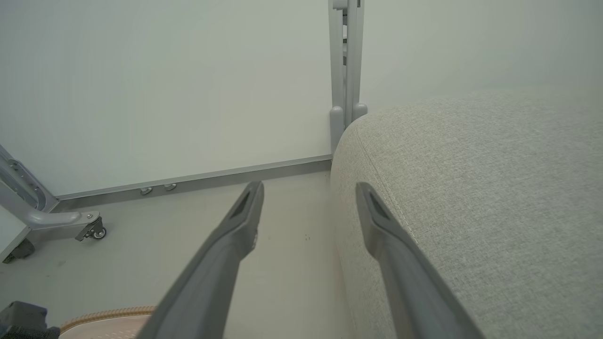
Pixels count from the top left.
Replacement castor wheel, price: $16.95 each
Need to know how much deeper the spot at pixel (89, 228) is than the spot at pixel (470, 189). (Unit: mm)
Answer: 411 mm
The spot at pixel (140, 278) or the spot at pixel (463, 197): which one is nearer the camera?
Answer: the spot at pixel (463, 197)
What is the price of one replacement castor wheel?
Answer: One replacement castor wheel costs $16.95.
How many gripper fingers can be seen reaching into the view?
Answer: Two fingers
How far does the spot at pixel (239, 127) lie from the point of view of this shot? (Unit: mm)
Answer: 628 mm
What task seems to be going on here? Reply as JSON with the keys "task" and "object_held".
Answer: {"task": "unclear, the open gripper is just pointing toward the floor and a white panel", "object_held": null}
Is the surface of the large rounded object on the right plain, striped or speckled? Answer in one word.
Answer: Speckled
